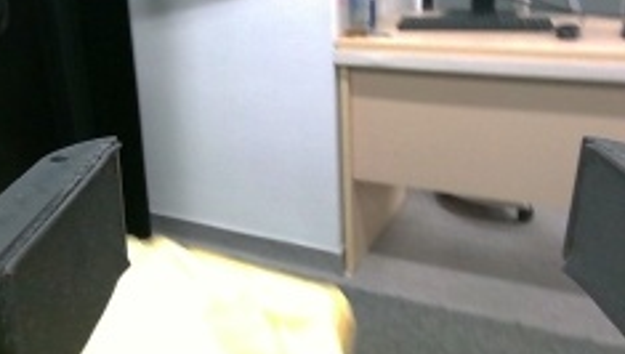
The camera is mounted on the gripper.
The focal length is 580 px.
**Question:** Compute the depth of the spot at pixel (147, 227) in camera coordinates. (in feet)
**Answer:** 5.8 ft.

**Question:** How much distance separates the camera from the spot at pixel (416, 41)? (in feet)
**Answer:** 5.0 ft.

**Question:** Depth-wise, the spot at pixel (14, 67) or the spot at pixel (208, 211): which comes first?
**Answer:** The spot at pixel (14, 67).

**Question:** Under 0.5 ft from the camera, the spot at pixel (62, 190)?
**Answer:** Yes.

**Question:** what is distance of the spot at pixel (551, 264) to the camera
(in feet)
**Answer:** 5.9 ft.

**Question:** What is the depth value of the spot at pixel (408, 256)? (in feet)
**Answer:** 6.2 ft.

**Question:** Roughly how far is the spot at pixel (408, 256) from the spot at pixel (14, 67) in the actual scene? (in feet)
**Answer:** 4.3 ft.

